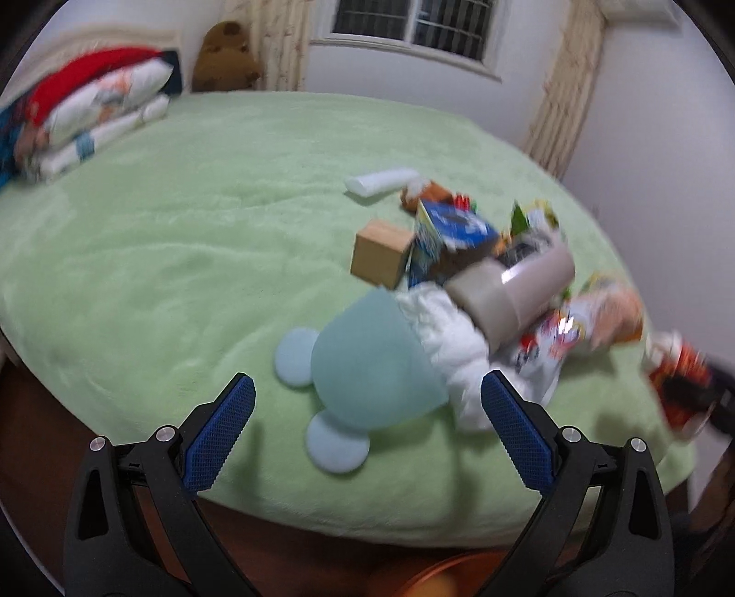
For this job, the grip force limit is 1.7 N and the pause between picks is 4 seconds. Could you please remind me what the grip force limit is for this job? The grip force limit is 1.7 N.
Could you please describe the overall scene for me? A two-fingered black gripper with blue pads is held over a bed with a light green cover, where a pile of assorted items is gathered. The pile includes a pale blue-green rounded object, a wooden block, a bottle-like container and some colorful packages. Pillows or folded bedding, a brown plush toy and a curtained window are in the background.
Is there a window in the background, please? Yes, there is.
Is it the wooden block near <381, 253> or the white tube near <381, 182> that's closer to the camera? wooden block
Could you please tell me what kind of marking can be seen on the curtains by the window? The cream-colored curtains have a faint printed pattern.
